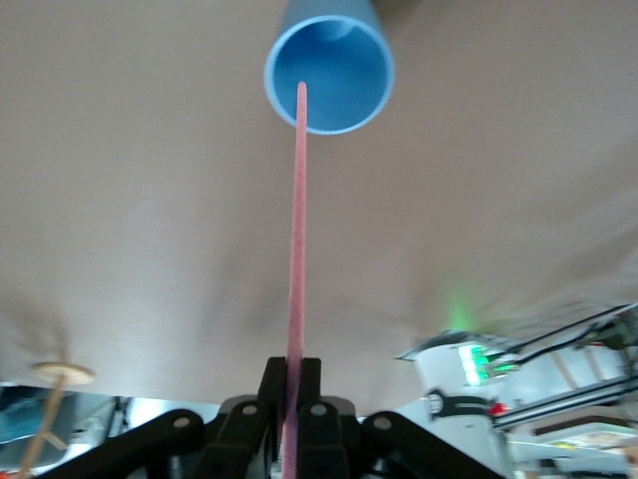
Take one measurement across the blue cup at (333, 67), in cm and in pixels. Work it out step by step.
Actual size ≈ 7.7 cm
Opposite edges: (265, 67), (394, 67)
Size in pixels = 394 - 265 = 129 px
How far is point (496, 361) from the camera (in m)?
0.832
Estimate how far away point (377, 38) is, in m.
0.214
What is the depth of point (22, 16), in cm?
30.6
